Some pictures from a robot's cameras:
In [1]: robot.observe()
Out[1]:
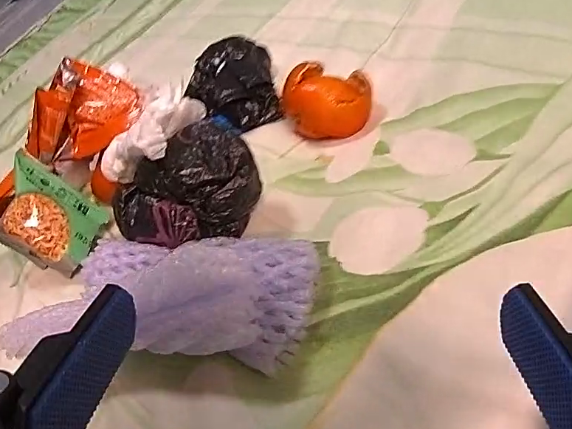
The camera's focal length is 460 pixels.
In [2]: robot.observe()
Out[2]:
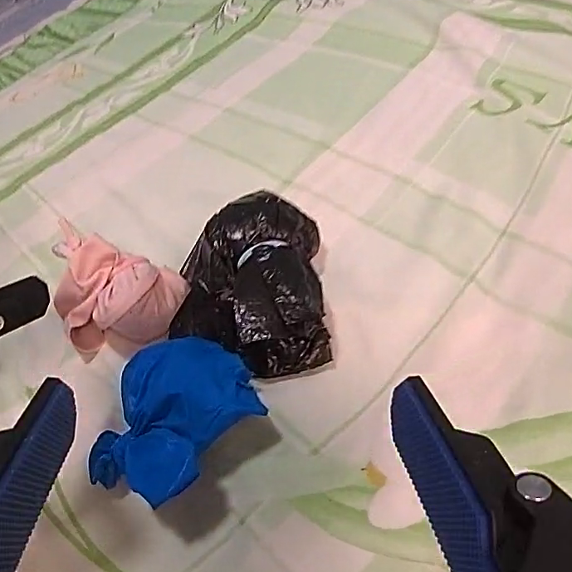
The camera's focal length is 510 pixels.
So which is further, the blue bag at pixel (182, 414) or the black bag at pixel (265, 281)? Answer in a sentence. The black bag is further away.
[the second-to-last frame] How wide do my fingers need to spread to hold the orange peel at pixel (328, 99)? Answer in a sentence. I'd put it at 0.061 metres.
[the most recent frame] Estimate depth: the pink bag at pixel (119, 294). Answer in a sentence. The pink bag at pixel (119, 294) sits about 0.262 metres away.
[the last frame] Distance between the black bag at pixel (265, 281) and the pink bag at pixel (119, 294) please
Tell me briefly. Roughly 0.076 metres.
